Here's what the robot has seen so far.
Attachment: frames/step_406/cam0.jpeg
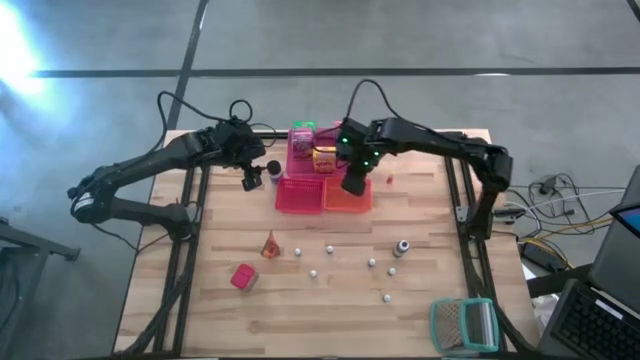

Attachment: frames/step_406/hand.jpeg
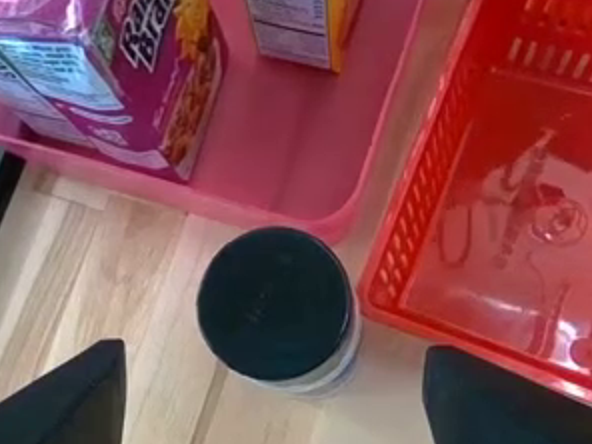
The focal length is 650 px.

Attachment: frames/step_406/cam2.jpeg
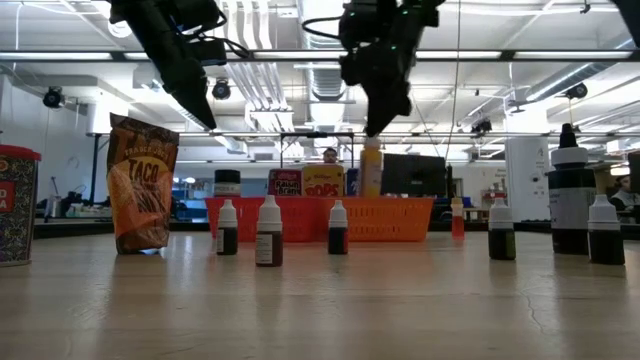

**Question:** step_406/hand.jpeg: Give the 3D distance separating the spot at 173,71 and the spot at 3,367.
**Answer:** 165 mm

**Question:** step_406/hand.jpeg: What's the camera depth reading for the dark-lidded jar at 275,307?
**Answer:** 182 mm

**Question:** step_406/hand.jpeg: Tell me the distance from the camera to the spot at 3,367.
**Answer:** 298 mm

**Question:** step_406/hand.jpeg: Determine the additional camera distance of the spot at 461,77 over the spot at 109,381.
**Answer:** 185 mm

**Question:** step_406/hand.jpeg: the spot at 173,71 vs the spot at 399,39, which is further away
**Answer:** The spot at 399,39

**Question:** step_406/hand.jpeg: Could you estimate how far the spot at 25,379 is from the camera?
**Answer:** 295 mm

